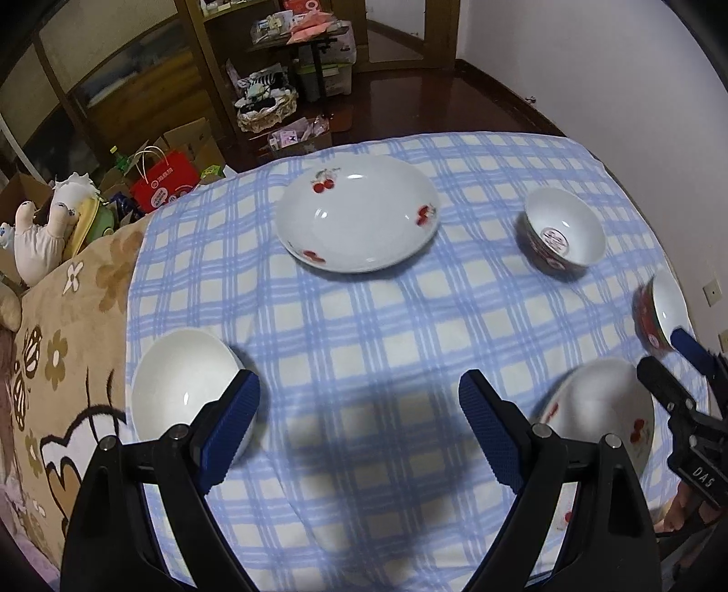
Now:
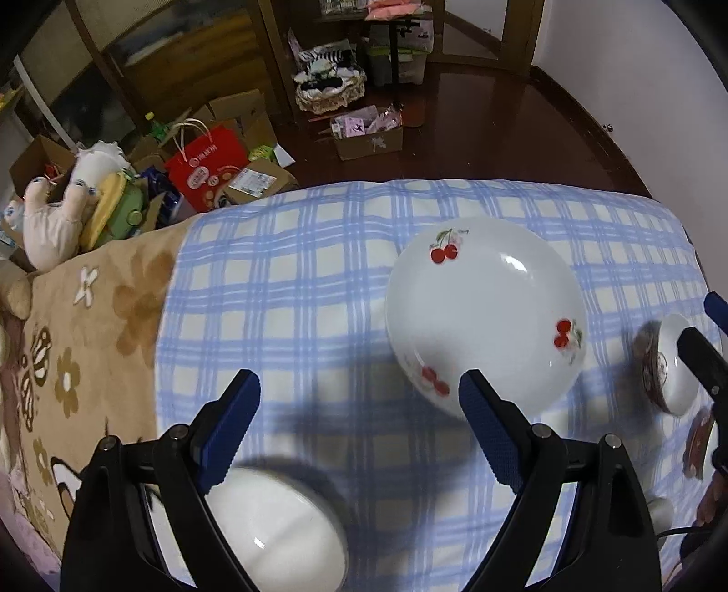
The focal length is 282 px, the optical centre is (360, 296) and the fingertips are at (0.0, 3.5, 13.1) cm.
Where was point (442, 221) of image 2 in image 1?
[322, 167]
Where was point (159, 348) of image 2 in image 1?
[130, 295]
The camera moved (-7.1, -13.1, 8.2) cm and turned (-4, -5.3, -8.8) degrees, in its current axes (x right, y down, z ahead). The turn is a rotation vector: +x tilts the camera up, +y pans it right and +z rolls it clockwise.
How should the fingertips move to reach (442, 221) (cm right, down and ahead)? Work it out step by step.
In image 1: (322, 167)
Lens distortion: too large to triangulate
Estimated depth ≈ 26.5 cm
Right of the camera ≈ 8.1 cm
Down from the camera ≈ -7.5 cm
Offset = (right, down, depth) - fingertips = (8.1, -7.5, 26.5) - (0.0, 3.5, 13.1) = (8.1, -11.0, 13.4) cm
If I closed now, would that point be between the fingertips? no
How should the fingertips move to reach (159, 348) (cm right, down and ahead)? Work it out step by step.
In image 1: (130, 295)
Lens distortion: too large to triangulate
Estimated depth ≈ 24.0 cm
Right of the camera ≈ -21.3 cm
Down from the camera ≈ 5.5 cm
Offset = (right, down, depth) - fingertips = (-21.3, 5.5, 24.0) - (0.0, 3.5, 13.1) = (-21.3, 2.0, 10.9) cm
If I closed now, would that point be between the fingertips? no
